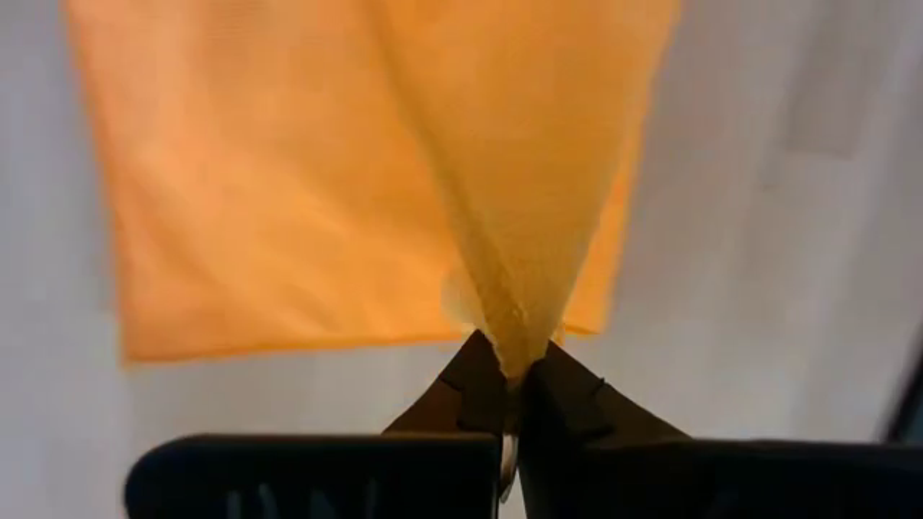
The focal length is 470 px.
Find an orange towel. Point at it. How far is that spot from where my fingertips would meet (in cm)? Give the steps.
Where the fingertips would meet: pixel (508, 346), depth ≈ 11.0 cm
Orange towel: pixel (356, 146), depth ≈ 19.7 cm
Forward = object depth − fingertip depth = 19.7 − 11.0 = 8.7 cm
Right of the fingertips ≈ -5.6 cm
Down from the fingertips ≈ -6.9 cm
Straight-line distance = √(forward² + right² + down²) = √(8.7² + (-5.6)² + (-6.9)²) = 12.4 cm
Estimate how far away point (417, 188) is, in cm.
19.9
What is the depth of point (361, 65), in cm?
18.8
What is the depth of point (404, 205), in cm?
20.2
